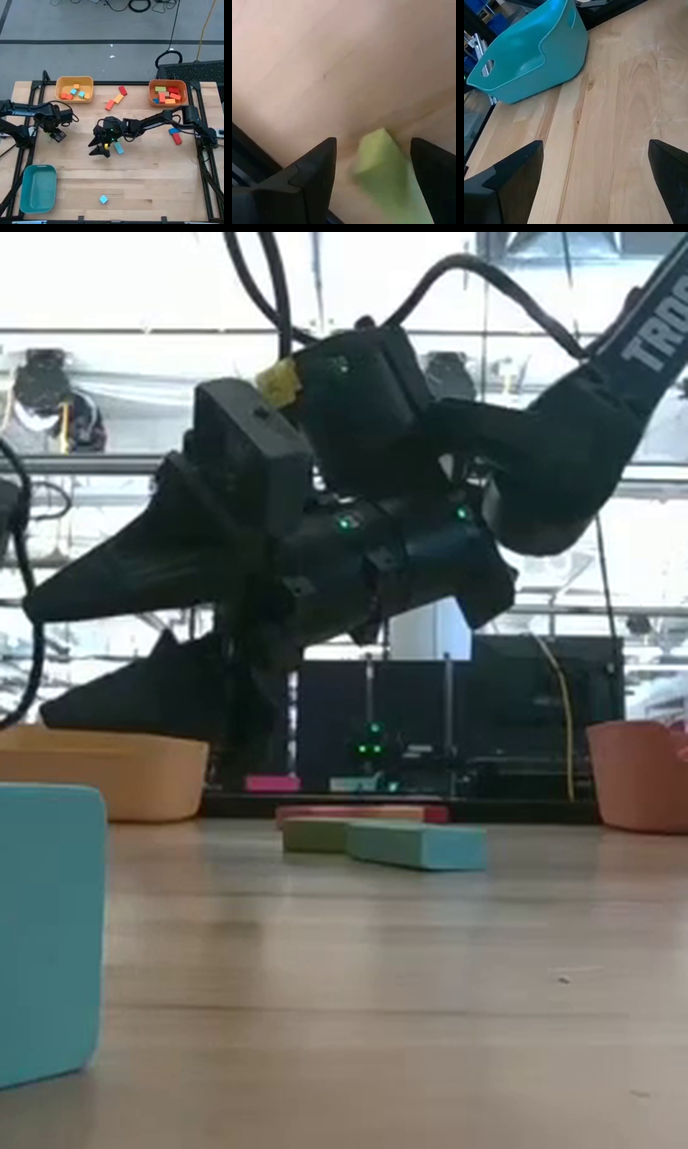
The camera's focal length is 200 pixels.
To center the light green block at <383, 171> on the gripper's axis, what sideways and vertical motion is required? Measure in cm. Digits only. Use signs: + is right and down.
[+0.7, +1.6]
